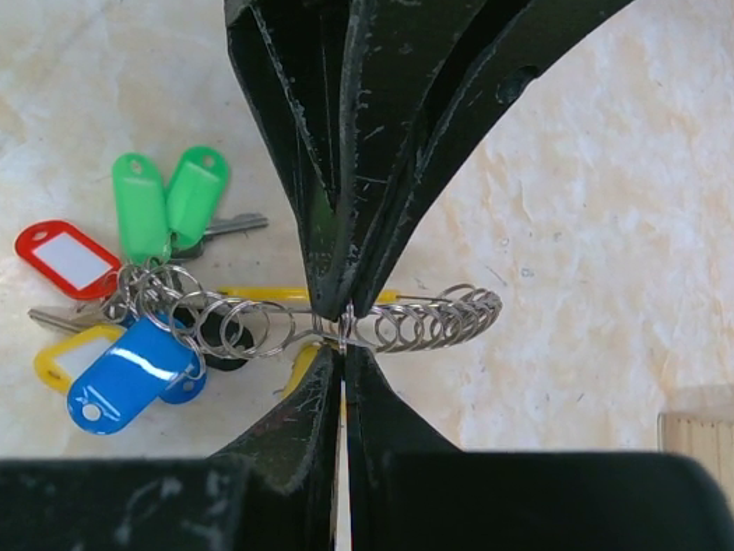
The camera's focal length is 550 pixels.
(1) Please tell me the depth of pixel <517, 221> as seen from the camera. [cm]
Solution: 33.8
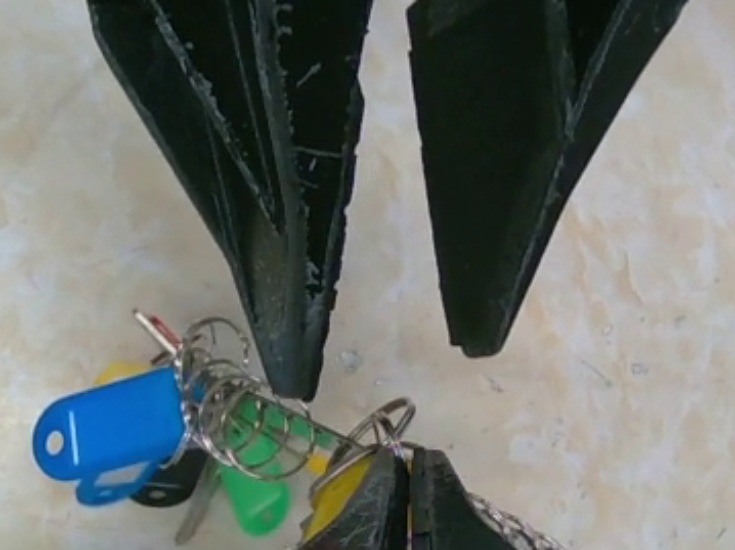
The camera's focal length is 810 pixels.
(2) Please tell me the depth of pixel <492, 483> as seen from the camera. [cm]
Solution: 32.4
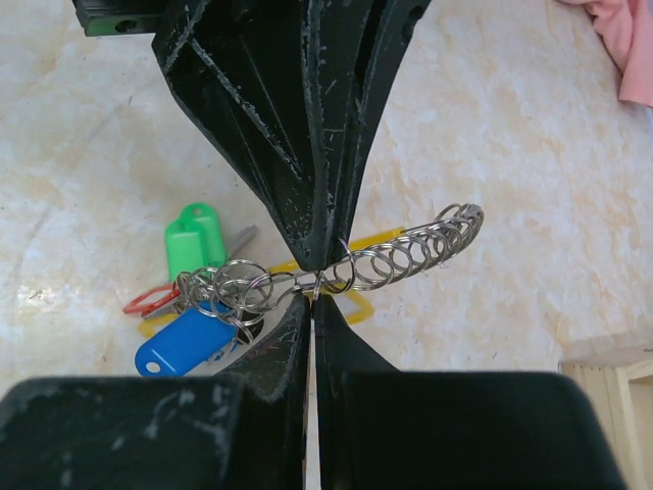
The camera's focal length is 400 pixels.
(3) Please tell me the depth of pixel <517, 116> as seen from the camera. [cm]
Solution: 41.4
